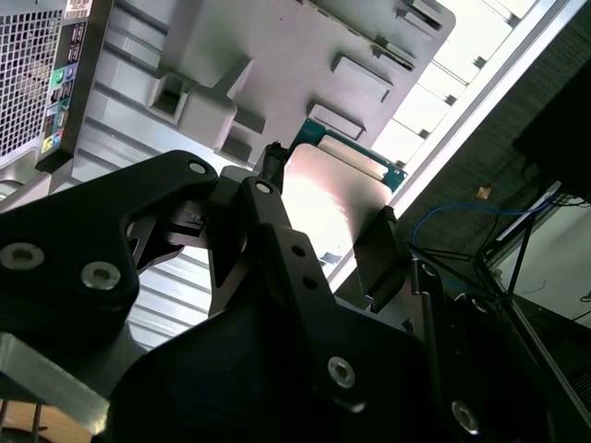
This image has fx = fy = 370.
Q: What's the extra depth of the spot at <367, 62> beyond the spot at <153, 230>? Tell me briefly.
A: About 22.0 cm.
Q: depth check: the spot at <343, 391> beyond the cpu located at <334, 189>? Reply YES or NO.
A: NO
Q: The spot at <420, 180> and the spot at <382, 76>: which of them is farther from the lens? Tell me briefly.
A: The spot at <420, 180> is more distant.
